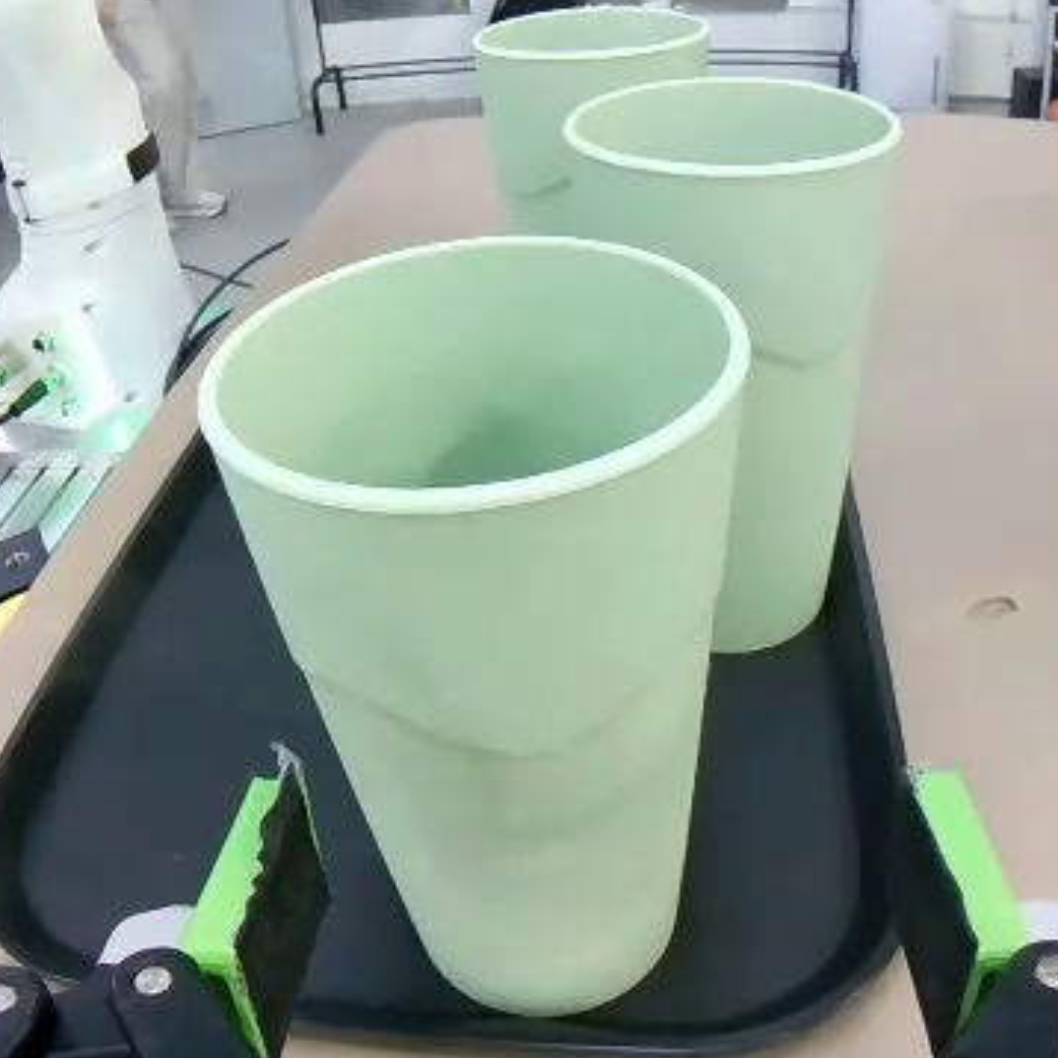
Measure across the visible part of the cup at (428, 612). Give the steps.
Physical size ≈ 7.1 cm
Opposite edges: (270, 593), (707, 646)
Size in pixels = √((707 - 270)² + (646 - 593)²) = 440 px
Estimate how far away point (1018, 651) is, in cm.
32.3
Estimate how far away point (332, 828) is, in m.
0.278
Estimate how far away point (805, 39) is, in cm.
371.1
